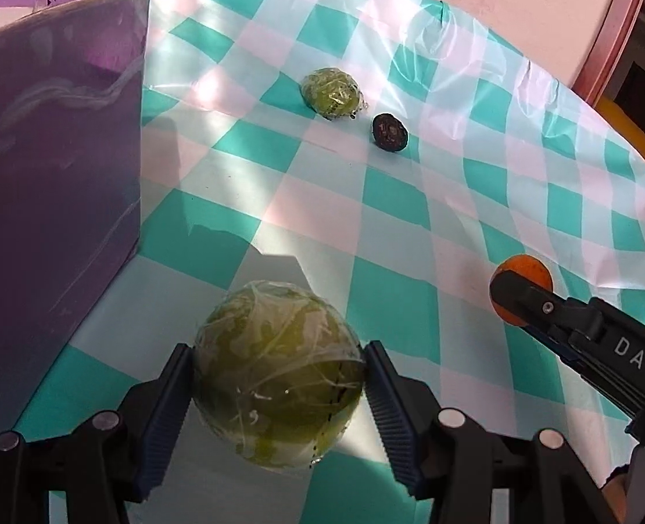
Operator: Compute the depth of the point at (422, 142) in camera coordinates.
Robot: 375 mm
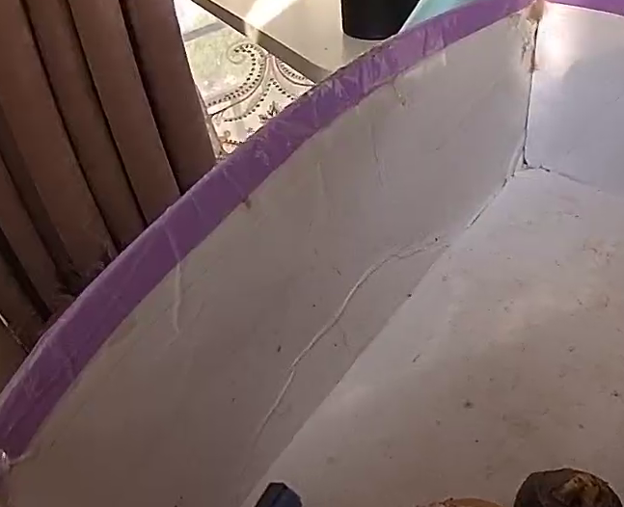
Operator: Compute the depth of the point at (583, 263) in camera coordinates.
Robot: 268 mm
